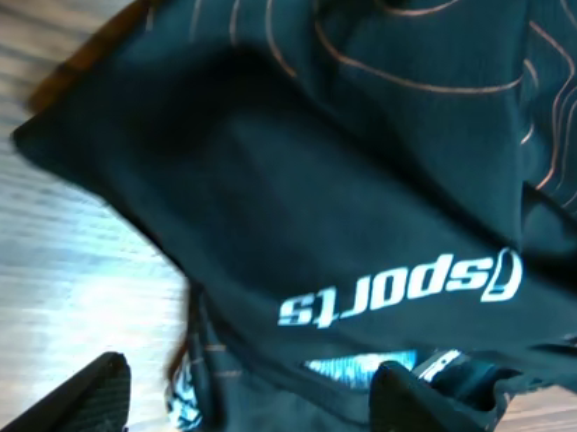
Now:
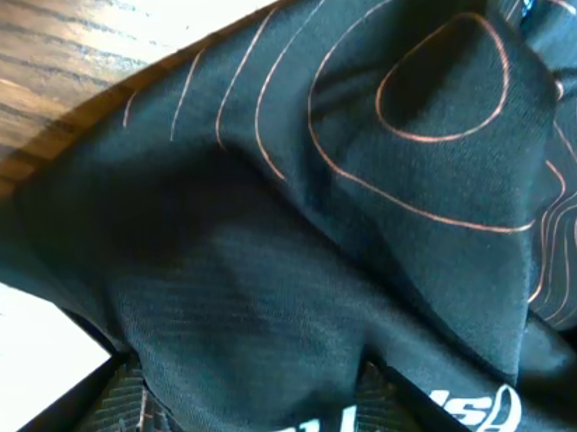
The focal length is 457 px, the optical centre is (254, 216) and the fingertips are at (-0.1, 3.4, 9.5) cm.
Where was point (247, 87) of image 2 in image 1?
out of view
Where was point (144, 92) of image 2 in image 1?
[164, 0]
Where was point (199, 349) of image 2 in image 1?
[222, 225]
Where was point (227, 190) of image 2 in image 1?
[242, 85]
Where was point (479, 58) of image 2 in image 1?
out of view
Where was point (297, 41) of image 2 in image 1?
out of view
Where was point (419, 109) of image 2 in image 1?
out of view
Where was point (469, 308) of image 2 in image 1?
[467, 174]
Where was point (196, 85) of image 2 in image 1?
out of view
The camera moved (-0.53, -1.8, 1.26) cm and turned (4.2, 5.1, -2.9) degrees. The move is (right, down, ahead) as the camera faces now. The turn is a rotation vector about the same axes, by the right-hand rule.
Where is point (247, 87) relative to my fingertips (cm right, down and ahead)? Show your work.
In image 1: out of view, so can't triangulate
Depth ≈ 9.6 cm
Right of the camera = (x - centre x) * depth / focal length = (247 - 254) * 9.6 / 457 = -0.1 cm
Down from the camera = (y - centre y) * depth / focal length = (87 - 216) * 9.6 / 457 = -2.7 cm
From the fingertips = (right, down, depth) - fingertips = (-0.1, -2.7, 9.6) - (-0.1, 3.4, 9.5) = (0.0, -6.1, 0.1) cm
Is that point where the fingertips would close? no
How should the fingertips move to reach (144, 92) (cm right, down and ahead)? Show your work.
In image 1: (164, 0)
Lens distortion: small
Without the rotation = (164, 0) rotated by (-4.2, -5.1, 2.9) degrees = (135, 31)
Parallax in y = 31 - 92 = -61 px
Pixels from centre = 31 - 216 = -185 px
Depth = (focal length * move down - pixels from centre * move ahead) / parallax = (457 * (-1.8) - (-185) * 1.26) / (-61) = (-822.6 - (-233.1)) / (-61) = -589.5 / (-61) = 9.7 cm
Right of the camera = (x - centre x) * depth / focal length = (144 - 254) * 9.7 / 457 = -2.3 cm
Down from the camera = (y - centre y) * depth / focal length = (92 - 216) * 9.7 / 457 = -2.6 cm
From the fingertips = (right, down, depth) - fingertips = (-2.3, -2.6, 9.7) - (-0.1, 3.4, 9.5) = (-2.2, -6.0, 0.2) cm
Is that point where the fingertips would close? no
